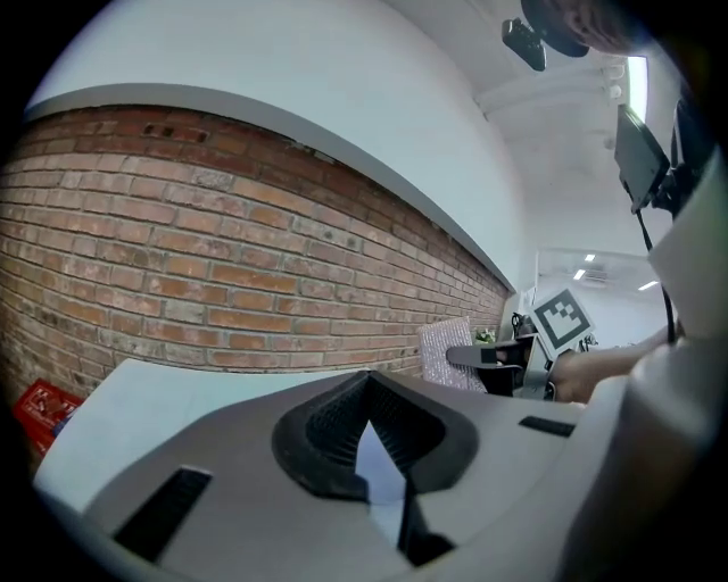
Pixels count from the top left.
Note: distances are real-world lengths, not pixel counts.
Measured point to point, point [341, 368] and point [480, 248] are 96.7 cm apart.
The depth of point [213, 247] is 33.6 cm.
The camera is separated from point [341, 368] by 59.5 cm.
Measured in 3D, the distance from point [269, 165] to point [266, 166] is 0.7 cm.
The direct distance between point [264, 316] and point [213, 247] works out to 22.6 cm.
